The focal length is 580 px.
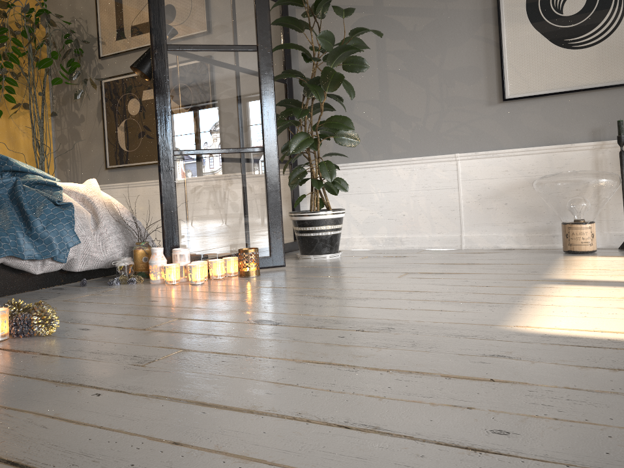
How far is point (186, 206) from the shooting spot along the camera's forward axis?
303 centimetres

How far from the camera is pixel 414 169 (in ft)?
12.3

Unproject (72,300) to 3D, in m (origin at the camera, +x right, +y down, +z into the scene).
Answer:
(-1.04, 0.29, 2.53)

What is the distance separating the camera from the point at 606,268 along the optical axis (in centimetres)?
253

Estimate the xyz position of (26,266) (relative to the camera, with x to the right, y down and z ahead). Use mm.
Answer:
(-1354, 152, 2741)

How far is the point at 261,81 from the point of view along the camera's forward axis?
3.09 metres

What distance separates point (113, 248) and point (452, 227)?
6.71 feet

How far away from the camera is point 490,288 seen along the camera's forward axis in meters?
2.23

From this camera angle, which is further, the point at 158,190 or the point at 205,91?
the point at 158,190

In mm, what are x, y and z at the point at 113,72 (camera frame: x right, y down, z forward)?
(-1750, -1429, 4997)

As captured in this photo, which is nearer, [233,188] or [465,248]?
[233,188]

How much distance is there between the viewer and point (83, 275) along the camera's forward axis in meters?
3.15

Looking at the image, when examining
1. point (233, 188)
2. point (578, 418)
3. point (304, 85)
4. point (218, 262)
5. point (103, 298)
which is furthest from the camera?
point (304, 85)

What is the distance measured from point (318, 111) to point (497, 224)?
1.35m

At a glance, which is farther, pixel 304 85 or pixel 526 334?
pixel 304 85

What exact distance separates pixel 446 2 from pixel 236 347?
2855 millimetres

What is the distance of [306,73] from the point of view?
4079mm

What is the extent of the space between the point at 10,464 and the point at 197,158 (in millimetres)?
2219

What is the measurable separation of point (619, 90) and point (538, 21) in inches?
23.5

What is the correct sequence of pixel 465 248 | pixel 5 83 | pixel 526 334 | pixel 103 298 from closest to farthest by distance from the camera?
pixel 526 334
pixel 103 298
pixel 465 248
pixel 5 83

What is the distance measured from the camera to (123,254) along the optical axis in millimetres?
3157

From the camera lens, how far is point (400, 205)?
3.83 metres

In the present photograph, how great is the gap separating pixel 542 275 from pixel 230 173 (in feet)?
5.32
